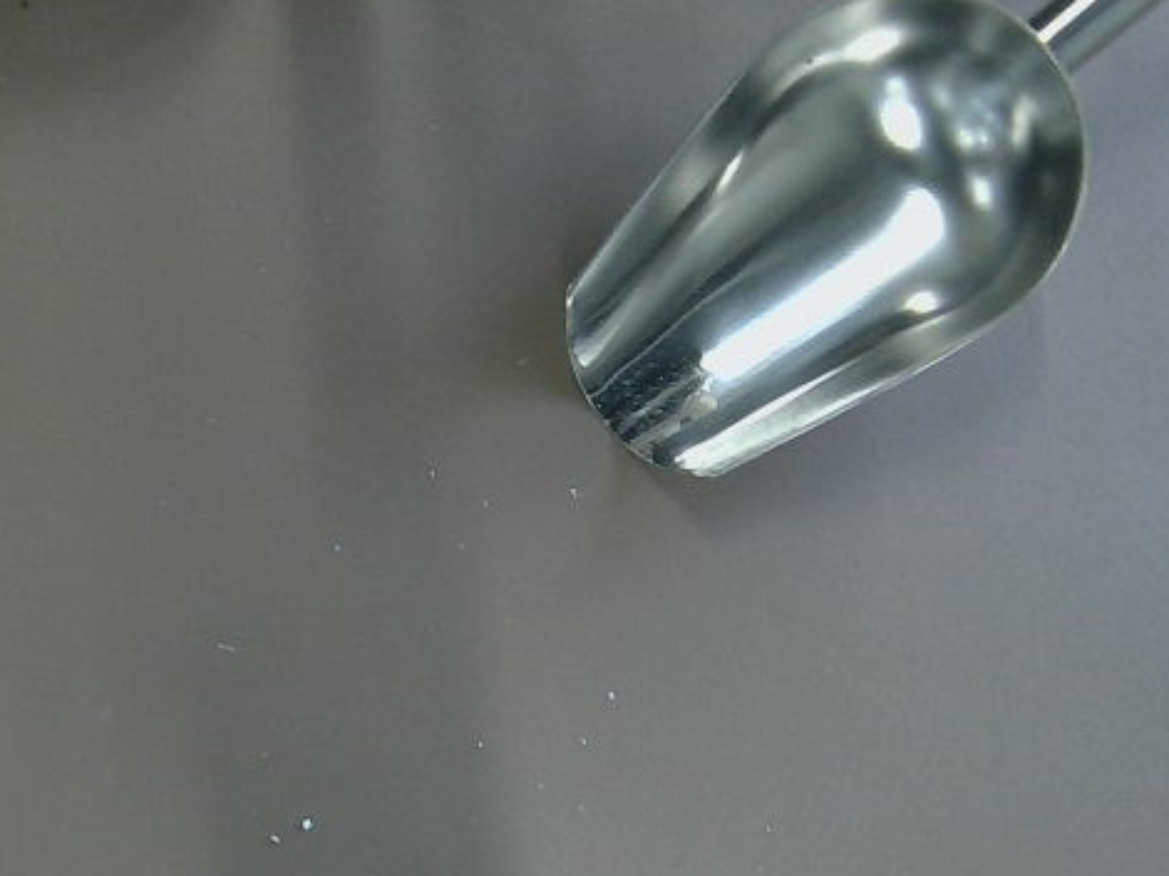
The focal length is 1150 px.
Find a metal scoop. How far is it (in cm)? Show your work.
Location: (825, 232)
Edge pixels: (765, 51), (1016, 302)
Size in pixels = √((1016 - 765)² + (302 - 51)²) = 355 px
Real size ≈ 9.6 cm
Depth = focal length × real size / size in pixels = 1150 × 9.6 / 355 = 31.1 cm
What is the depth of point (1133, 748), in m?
0.34
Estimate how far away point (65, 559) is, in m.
0.36
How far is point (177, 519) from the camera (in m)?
0.36
